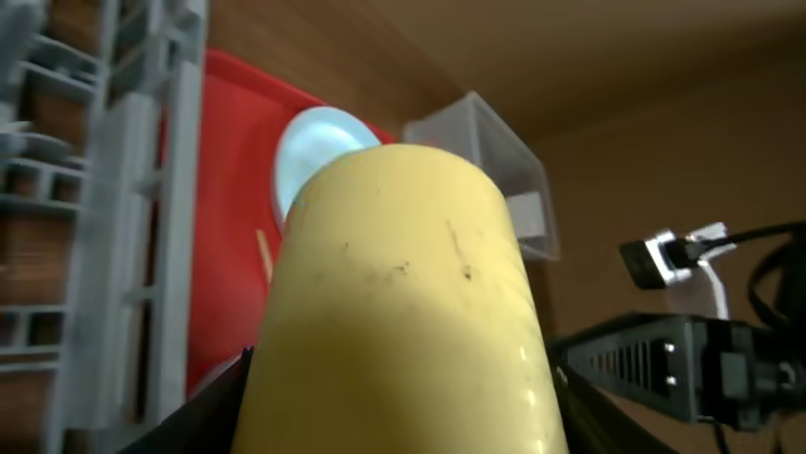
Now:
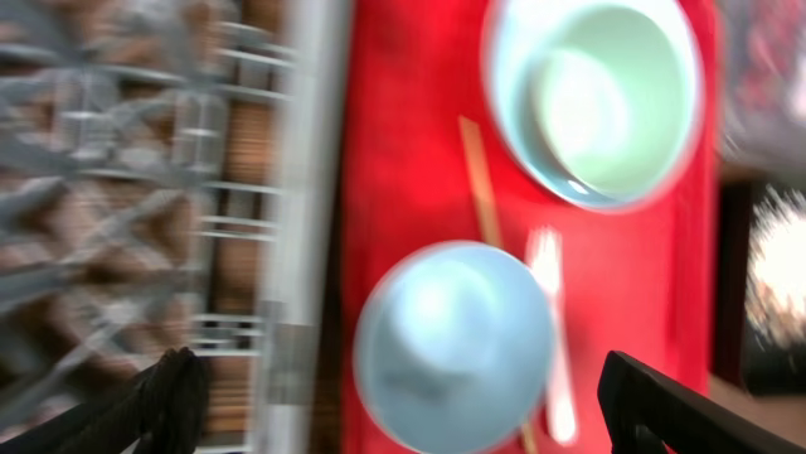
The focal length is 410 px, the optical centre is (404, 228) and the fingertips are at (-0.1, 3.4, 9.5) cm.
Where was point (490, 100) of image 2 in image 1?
[277, 209]
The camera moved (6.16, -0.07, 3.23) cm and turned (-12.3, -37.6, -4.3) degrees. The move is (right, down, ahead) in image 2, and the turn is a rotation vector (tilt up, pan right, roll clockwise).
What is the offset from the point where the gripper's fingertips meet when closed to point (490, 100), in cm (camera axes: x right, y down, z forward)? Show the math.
In image 1: (277, 209)
Lens distortion: small
With the camera's turn undone = (277, 209) rotated by (12.3, 37.6, 4.3) degrees = (563, 115)
Disparity in x = 563 - 490 = 73 px
Pixels from centre = 563 - 404 = 159 px
Depth = (focal length * move right - pixels from centre * move ahead) / disparity = (410 * 6.16 - 159 * 3.23) / 73 = (2525.6 - 513.57) / 73 = 2012.03 / 73 = 27.6 cm
Right of the camera = (x - centre x) * depth / focal length = (490 - 404) * 27.6 / 410 = 5.8 cm
Down from the camera = (y - centre y) * depth / focal length = (100 - 228) * 27.6 / 410 = -8.6 cm
Offset = (right, down, depth) - fingertips = (5.8, -8.6, 27.6) - (-0.1, 3.4, 9.5) = (5.9, -12.0, 18.1) cm
Between the fingers? no
